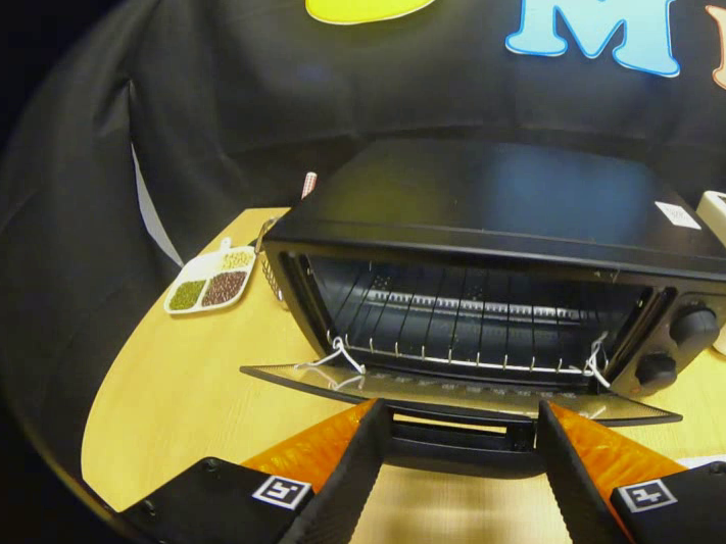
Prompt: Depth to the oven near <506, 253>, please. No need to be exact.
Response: Somewhere near 158mm.

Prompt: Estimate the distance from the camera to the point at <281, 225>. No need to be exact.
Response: Somewhere near 225mm.

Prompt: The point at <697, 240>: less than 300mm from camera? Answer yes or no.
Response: Yes.

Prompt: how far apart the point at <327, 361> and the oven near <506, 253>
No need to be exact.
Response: That's roughly 211mm.

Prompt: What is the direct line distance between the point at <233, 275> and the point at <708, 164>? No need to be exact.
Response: My estimate is 965mm.

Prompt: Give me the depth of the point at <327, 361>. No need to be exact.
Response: I'd say 302mm.

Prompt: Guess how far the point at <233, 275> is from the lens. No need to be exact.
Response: Looks like 510mm.

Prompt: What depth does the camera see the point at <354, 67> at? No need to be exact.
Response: Its depth is about 510mm.

